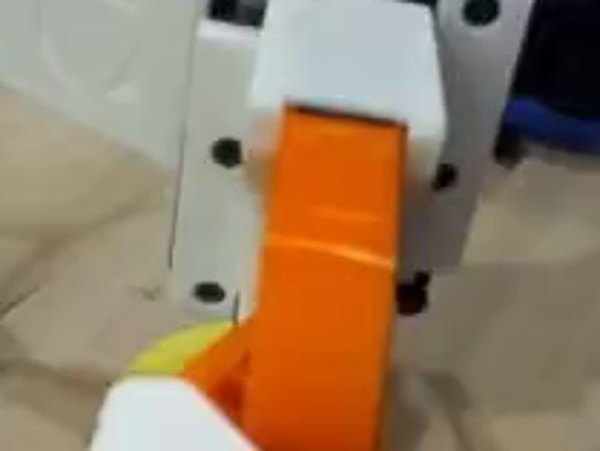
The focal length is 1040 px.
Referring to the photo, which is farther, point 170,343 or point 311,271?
point 170,343

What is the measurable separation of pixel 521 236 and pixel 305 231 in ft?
1.178

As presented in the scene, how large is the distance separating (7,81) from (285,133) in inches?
5.59

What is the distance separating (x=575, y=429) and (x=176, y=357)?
15.3 cm

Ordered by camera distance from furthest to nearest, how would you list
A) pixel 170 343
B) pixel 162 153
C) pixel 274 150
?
pixel 170 343
pixel 162 153
pixel 274 150

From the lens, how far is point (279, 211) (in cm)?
15.1

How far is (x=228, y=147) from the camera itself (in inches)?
9.35

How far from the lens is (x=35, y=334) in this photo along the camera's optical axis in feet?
1.394

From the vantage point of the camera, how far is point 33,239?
1.568 feet

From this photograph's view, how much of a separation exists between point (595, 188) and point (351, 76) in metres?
0.384

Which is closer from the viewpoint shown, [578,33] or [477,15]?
[477,15]

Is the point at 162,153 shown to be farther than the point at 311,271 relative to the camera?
Yes

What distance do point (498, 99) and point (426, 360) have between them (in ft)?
0.690

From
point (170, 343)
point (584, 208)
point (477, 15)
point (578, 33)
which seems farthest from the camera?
point (584, 208)

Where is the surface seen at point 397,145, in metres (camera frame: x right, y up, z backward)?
(0.015, 0.012, -0.160)

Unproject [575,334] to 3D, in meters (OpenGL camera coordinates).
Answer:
(0.117, -0.046, -0.433)

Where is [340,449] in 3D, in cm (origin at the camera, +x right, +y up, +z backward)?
(0.6, -3.1, -14.4)

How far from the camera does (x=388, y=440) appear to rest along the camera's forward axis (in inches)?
15.07

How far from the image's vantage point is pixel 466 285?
459 millimetres

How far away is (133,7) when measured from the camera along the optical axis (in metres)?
0.250

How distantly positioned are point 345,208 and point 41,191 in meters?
0.382

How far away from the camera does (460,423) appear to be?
389mm

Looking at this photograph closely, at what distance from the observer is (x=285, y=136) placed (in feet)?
0.528
